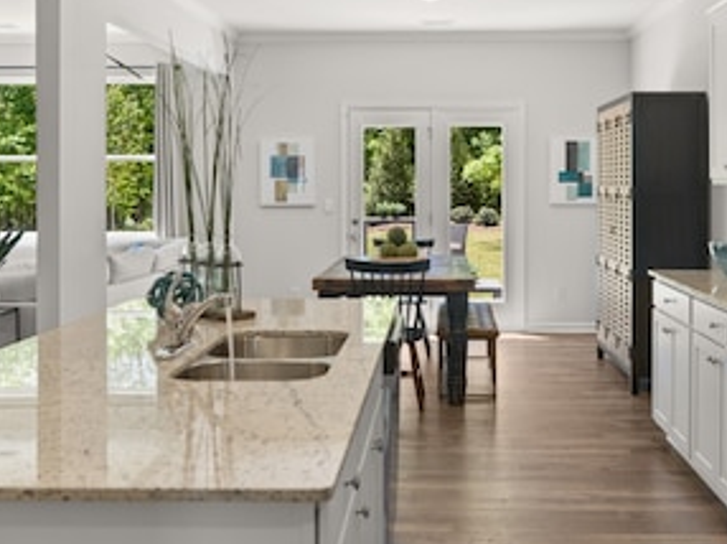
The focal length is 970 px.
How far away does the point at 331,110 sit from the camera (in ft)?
27.7

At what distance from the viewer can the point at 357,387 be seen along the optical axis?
227 centimetres

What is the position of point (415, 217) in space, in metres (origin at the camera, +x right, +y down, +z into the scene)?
(0.47, -0.49, 8.51)

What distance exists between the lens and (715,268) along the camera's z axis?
484 centimetres

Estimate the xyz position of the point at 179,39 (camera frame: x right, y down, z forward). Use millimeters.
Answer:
(-1310, -1670, 6921)

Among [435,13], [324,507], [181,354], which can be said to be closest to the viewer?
[324,507]

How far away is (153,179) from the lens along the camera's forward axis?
884 centimetres

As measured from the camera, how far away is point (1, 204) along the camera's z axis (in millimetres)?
9029

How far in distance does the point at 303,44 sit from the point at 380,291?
365 centimetres

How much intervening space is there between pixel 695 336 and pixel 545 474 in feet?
3.02

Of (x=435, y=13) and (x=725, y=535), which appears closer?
(x=725, y=535)

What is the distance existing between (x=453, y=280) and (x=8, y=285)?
115 inches

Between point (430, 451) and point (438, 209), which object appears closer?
point (430, 451)

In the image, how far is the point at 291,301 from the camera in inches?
156

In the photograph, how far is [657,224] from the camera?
236 inches

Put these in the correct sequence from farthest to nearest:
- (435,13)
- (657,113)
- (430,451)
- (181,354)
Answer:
(435,13), (657,113), (430,451), (181,354)

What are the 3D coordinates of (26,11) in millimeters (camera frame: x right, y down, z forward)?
(-2535, -1979, 7372)

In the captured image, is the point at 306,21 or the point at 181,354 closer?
the point at 181,354

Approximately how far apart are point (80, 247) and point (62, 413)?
298cm

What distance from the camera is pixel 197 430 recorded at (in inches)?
74.3

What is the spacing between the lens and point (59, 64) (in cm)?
460

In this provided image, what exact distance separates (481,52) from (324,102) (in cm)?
145

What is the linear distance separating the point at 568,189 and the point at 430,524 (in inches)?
200
